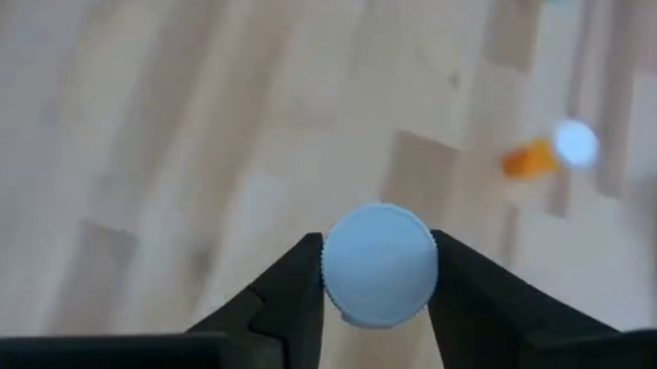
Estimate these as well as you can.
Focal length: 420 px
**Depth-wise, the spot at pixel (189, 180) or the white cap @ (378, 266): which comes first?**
the white cap @ (378, 266)

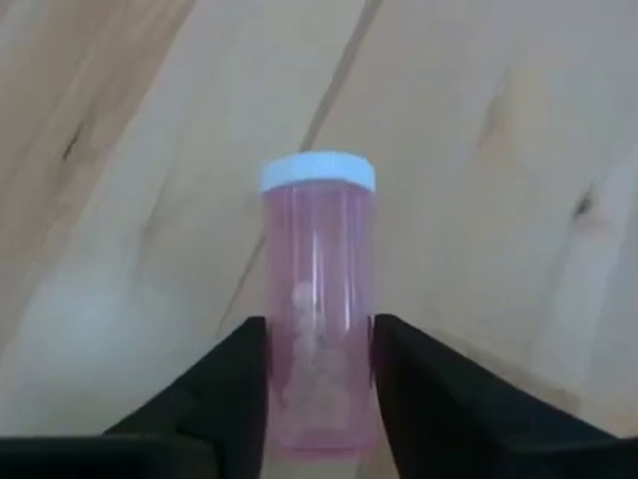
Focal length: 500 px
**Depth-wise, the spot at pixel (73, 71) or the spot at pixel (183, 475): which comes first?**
the spot at pixel (183, 475)

